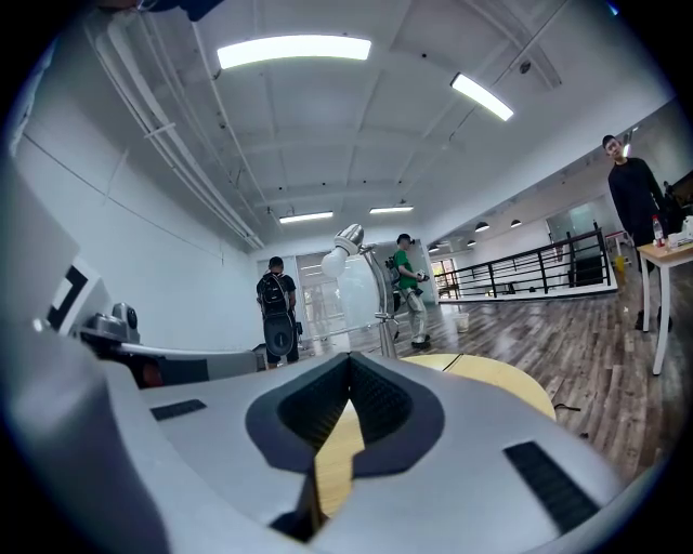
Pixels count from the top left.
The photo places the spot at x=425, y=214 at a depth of 499 centimetres.
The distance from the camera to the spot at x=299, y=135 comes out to 236 centimetres.
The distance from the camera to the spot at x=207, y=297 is 228 centimetres.
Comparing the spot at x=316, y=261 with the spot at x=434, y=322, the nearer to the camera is the spot at x=434, y=322.
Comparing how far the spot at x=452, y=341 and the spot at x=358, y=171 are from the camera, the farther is the spot at x=358, y=171.
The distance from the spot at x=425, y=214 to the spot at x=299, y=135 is 436 centimetres.
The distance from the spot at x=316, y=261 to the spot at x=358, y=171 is 271 centimetres.
